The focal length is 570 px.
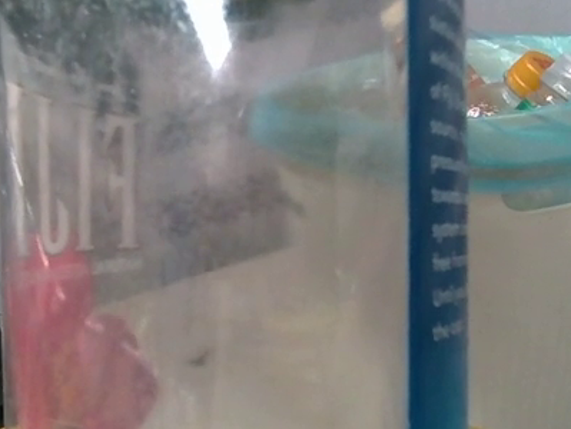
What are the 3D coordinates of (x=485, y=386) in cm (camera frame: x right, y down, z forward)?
(12.9, 11.2, 37.6)

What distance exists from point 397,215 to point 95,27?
0.034 m

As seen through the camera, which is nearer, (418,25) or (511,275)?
(418,25)

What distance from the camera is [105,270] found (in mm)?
55

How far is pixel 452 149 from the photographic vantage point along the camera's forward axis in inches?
2.27

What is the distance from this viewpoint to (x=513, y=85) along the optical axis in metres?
0.362

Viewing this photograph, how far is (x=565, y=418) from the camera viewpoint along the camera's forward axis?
412 millimetres

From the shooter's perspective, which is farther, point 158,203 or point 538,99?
point 538,99

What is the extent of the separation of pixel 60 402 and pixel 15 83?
0.033 meters

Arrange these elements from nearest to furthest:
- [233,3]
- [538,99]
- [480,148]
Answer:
[233,3] < [480,148] < [538,99]

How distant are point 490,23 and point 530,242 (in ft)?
2.122

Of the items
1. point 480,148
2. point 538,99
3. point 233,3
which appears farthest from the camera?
point 538,99

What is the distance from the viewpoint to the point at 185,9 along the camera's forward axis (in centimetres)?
5.4

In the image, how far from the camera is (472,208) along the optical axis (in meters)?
0.312

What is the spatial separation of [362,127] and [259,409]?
0.094ft

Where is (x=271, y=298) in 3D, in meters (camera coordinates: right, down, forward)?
(-0.001, 0.008, 0.054)

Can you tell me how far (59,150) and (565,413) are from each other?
441mm

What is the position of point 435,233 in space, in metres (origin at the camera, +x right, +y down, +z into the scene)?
(0.014, 0.002, 0.055)

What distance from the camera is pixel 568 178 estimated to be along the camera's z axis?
307 mm

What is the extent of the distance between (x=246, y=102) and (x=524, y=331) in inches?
13.59

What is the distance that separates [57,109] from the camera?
5.5 cm

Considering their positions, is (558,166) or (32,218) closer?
(32,218)

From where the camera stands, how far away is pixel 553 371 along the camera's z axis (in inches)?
14.85
